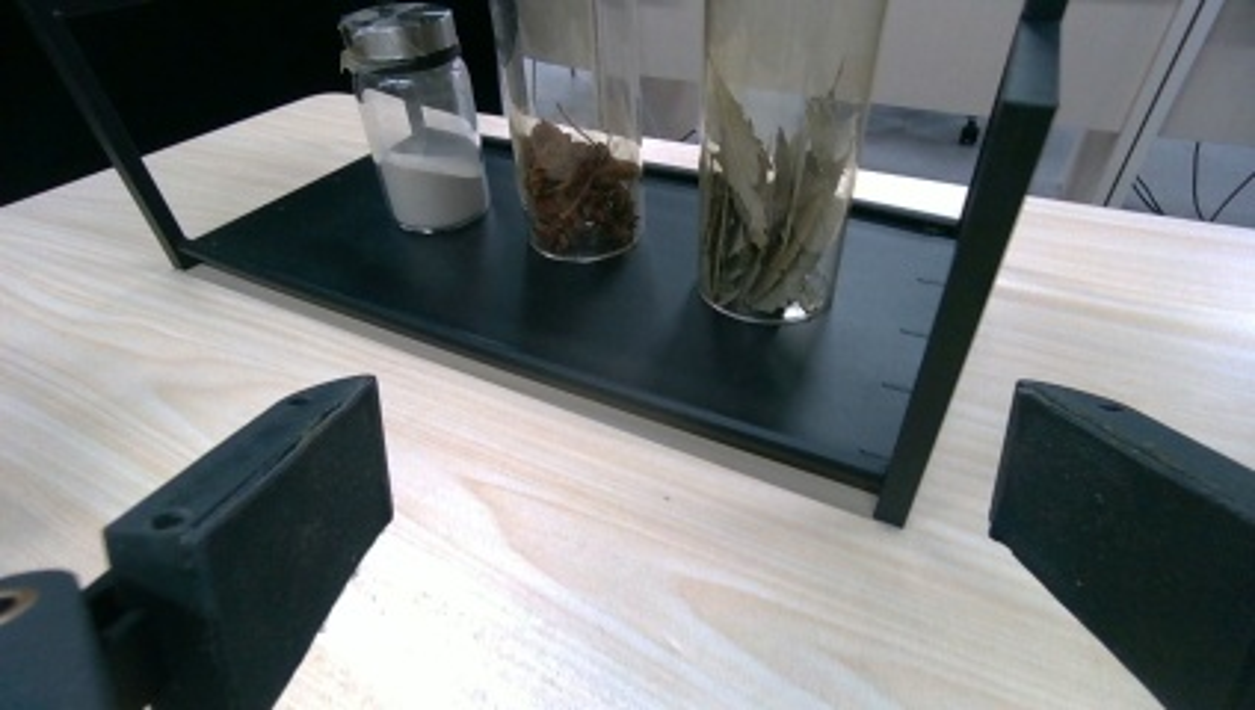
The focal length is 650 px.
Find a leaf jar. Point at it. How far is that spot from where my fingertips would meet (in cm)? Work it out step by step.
Where the fingertips would meet: pixel (677, 392), depth ≈ 11.2 cm
Leaf jar: pixel (791, 48), depth ≈ 21.9 cm
Forward = object depth − fingertip depth = 21.9 − 11.2 = 10.7 cm
Right of the fingertips ≈ 4.8 cm
Down from the fingertips ≈ -11.2 cm
Distance = √(forward² + right² + down²) = √(10.7² + 4.8² + (-11.2)²) = 16.2 cm
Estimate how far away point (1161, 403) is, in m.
0.26
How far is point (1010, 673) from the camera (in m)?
0.18
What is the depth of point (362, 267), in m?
0.34
